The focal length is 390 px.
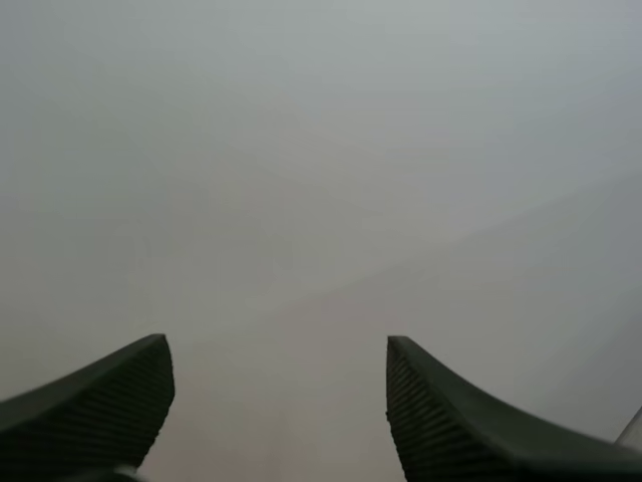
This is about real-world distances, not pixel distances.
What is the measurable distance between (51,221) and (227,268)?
13.8cm

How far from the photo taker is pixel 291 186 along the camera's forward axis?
0.30 meters

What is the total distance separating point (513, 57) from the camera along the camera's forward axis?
0.920 feet

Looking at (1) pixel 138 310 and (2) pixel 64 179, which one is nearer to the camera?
(2) pixel 64 179

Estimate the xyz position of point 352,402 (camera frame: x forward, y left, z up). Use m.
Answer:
(0.391, -0.029, -0.159)

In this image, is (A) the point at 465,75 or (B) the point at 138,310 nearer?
(A) the point at 465,75

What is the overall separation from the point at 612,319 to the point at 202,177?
0.40 metres

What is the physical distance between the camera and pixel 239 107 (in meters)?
0.28

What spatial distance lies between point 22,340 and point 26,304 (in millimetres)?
39

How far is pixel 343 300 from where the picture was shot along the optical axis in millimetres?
344

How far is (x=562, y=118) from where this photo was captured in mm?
296

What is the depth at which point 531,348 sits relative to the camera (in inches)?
14.86

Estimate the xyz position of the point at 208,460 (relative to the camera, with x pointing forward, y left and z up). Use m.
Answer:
(0.410, 0.123, -0.229)

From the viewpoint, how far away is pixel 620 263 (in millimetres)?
347

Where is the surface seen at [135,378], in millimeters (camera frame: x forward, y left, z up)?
(96, 47, -33)

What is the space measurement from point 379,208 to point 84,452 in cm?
26.5

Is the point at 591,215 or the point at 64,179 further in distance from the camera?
the point at 591,215

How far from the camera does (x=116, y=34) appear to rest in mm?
256

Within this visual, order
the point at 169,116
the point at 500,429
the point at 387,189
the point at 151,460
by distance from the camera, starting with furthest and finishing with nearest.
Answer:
1. the point at 151,460
2. the point at 387,189
3. the point at 169,116
4. the point at 500,429

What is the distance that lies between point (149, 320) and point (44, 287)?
0.288 ft

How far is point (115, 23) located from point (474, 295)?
1.142ft

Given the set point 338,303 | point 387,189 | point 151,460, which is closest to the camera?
point 387,189

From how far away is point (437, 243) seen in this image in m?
0.33
